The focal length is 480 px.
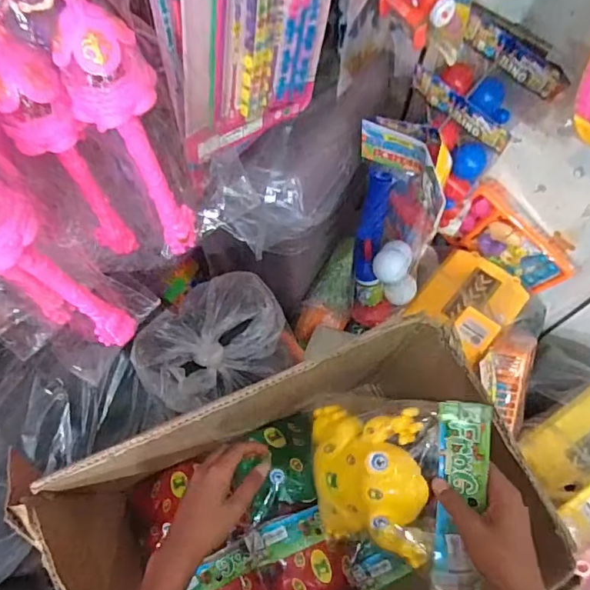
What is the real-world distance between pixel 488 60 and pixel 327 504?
79.8 cm

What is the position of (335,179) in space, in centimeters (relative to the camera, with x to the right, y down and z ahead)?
(7.3, -19.6, 94.0)

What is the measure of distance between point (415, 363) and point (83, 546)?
0.450 metres

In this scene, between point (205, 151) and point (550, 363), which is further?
point (550, 363)

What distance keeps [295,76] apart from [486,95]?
43.4 centimetres

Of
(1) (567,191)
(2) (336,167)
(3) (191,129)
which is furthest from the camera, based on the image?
(1) (567,191)

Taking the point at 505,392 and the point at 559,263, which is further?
the point at 559,263

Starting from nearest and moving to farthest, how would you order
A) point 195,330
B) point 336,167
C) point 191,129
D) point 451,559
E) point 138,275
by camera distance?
point 451,559 < point 191,129 < point 195,330 < point 336,167 < point 138,275

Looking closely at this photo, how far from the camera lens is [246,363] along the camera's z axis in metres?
0.832

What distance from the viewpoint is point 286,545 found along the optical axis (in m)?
0.574

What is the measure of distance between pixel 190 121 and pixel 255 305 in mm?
300

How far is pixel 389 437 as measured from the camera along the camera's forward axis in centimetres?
49.1

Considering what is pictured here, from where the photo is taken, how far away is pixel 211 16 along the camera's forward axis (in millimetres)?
547

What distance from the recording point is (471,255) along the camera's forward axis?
3.868ft

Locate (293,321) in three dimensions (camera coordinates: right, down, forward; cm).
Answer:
(-0.5, 7.8, 119.3)

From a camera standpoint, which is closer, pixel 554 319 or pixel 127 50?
pixel 127 50

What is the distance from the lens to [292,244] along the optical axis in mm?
954

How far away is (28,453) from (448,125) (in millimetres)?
916

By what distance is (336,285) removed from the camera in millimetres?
1190

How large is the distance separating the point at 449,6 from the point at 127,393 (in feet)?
2.625

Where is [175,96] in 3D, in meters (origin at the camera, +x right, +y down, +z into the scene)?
(-0.135, -0.213, 0.594)

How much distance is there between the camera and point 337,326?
1166mm

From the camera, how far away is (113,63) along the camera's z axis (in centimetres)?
44.2
